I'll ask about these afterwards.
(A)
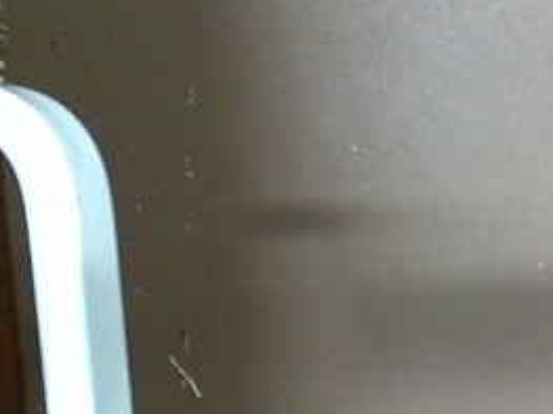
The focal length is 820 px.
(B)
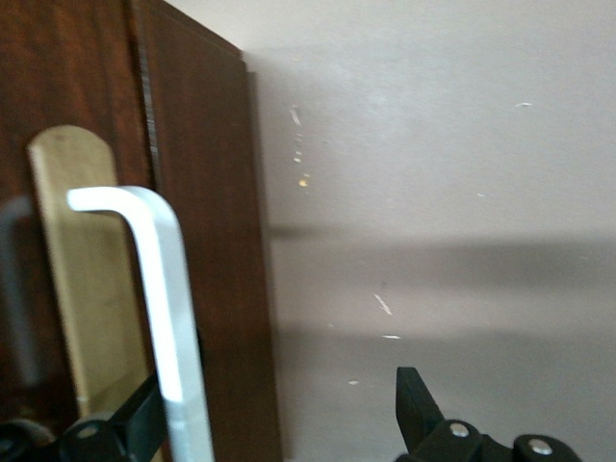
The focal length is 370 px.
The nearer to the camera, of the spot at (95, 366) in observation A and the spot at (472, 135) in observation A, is the spot at (95, 366) in observation A.
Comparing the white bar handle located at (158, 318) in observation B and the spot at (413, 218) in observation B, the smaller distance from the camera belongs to the white bar handle located at (158, 318) in observation B.
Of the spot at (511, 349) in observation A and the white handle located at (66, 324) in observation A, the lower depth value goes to the white handle located at (66, 324) in observation A.
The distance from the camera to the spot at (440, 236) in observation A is 25.2 cm.
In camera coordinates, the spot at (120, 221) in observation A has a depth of 28.3 cm.
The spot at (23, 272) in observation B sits 10.8 cm from the camera.
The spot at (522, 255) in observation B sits 22.6 cm from the camera.
